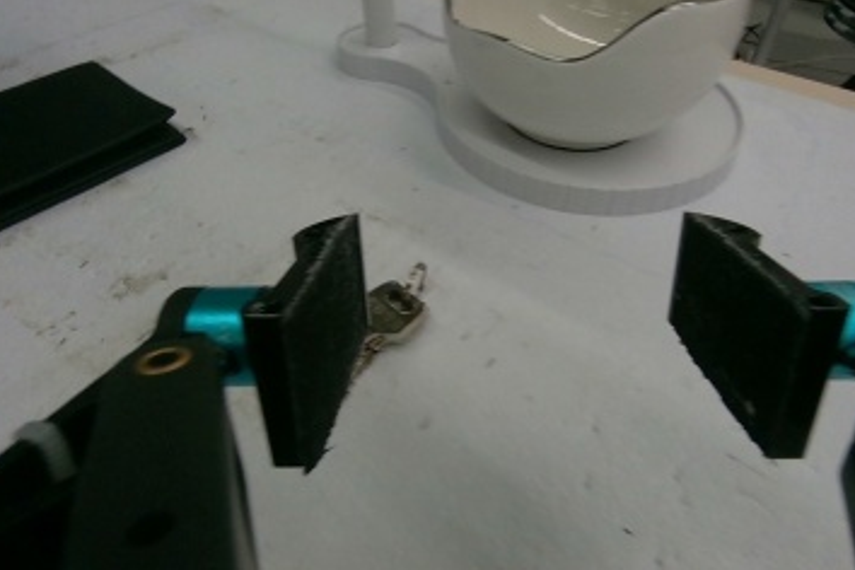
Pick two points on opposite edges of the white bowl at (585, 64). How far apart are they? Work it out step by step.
Actual size ≈ 11.6 cm
Edge pixels: (457, 70), (723, 70)
Size in the image = 723 - 457 = 266 px
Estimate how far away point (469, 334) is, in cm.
19.8
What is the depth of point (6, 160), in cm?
23.8
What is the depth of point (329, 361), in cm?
9.1
